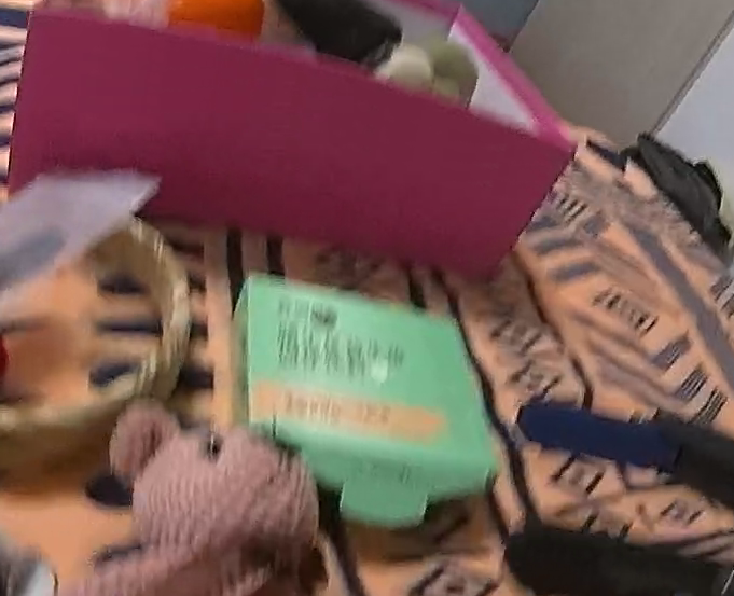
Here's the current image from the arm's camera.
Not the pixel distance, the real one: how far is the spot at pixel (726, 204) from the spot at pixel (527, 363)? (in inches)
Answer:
59.9
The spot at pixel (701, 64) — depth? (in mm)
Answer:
1741
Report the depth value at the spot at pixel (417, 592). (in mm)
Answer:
235
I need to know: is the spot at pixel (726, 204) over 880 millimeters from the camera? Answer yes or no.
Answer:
yes
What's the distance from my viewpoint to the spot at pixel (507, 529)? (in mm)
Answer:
278
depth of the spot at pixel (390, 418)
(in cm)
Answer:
25.5
